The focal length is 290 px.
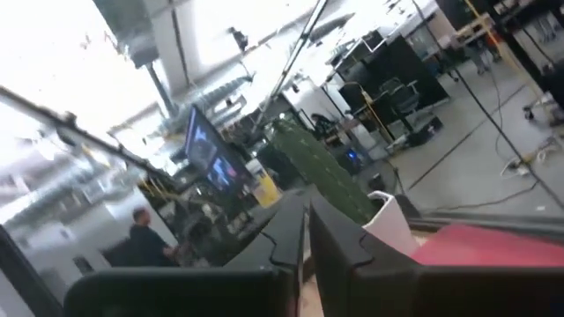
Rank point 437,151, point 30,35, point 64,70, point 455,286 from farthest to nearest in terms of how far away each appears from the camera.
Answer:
point 437,151 > point 64,70 > point 30,35 > point 455,286

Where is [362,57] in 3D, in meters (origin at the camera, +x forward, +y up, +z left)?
(4.841, 1.758, -1.412)

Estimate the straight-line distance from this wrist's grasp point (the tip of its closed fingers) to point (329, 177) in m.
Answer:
0.400

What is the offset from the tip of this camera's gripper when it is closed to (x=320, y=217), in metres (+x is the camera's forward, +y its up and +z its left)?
(-0.021, 0.001, -0.002)

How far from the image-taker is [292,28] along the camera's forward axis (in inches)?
195.17

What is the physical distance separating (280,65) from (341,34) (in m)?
1.154

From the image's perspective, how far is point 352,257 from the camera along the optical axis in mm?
64

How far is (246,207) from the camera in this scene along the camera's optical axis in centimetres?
138.0

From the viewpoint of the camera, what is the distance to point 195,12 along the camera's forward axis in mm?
3457

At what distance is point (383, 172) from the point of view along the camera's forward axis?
316.6 centimetres

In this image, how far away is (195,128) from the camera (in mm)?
1201

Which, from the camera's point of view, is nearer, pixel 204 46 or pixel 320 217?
pixel 320 217

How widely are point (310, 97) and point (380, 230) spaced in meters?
4.669

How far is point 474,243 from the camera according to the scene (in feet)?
1.357

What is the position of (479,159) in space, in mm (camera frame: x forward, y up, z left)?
(2762, 13, -1951)

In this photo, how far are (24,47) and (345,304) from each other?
10.772 feet

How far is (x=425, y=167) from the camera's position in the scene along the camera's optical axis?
136.30 inches

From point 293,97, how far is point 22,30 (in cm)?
354.6

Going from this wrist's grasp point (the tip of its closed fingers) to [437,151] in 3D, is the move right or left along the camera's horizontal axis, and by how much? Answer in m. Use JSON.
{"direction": "right", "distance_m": 2.009}

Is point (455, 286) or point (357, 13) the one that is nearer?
point (455, 286)

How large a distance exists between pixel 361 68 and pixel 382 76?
381 millimetres

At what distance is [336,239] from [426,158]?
411.6cm

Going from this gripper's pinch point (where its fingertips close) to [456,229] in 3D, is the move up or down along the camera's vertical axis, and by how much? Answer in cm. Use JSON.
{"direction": "down", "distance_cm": 8.3}

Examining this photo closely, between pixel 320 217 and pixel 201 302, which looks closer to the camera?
pixel 201 302

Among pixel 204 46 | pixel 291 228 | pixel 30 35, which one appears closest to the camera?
pixel 291 228

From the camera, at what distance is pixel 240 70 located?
502.1 cm

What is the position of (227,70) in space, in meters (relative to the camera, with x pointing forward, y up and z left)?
(5.025, 1.603, 0.908)
